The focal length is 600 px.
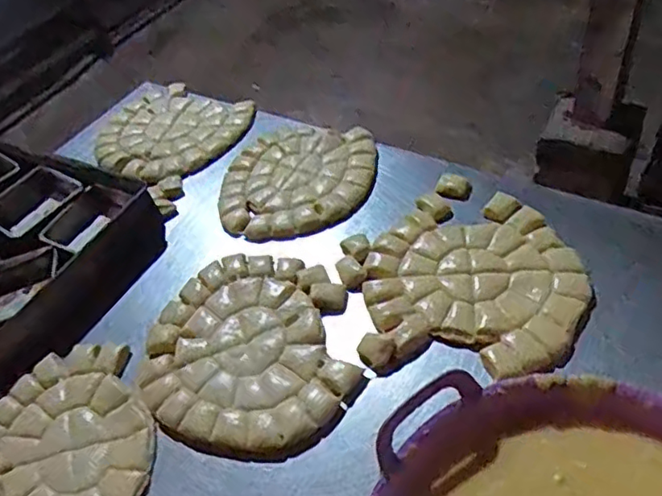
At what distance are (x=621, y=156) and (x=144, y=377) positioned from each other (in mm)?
1297

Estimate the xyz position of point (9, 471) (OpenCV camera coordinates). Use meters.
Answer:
(-0.316, 0.220, 0.585)

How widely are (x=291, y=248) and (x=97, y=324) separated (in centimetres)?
24.6

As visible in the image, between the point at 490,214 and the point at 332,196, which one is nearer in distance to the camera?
the point at 490,214

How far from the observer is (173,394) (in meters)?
0.614

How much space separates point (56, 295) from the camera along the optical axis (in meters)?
0.683

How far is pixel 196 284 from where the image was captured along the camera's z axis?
2.321 feet

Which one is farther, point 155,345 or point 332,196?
point 332,196

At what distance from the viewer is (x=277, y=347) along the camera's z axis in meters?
0.634

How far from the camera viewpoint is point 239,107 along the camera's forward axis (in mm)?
960

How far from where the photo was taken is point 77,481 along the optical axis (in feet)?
1.870

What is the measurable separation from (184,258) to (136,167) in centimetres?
19.5

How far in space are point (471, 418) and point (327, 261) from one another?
296 millimetres

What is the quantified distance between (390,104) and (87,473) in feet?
6.033

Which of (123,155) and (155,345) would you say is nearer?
(155,345)

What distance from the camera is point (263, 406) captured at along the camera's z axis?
1.934ft

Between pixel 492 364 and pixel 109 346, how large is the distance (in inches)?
16.32

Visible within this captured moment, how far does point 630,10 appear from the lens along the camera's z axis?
1321 mm

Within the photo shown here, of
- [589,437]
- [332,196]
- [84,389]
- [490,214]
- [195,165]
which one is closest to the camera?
[589,437]

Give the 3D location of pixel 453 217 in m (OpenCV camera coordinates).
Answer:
(0.146, -0.037, 0.714)

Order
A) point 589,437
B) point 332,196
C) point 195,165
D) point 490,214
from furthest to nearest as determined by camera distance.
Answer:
point 195,165 → point 332,196 → point 490,214 → point 589,437

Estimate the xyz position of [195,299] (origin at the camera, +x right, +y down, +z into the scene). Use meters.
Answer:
(-0.158, 0.060, 0.691)

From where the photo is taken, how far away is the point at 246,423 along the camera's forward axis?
581mm
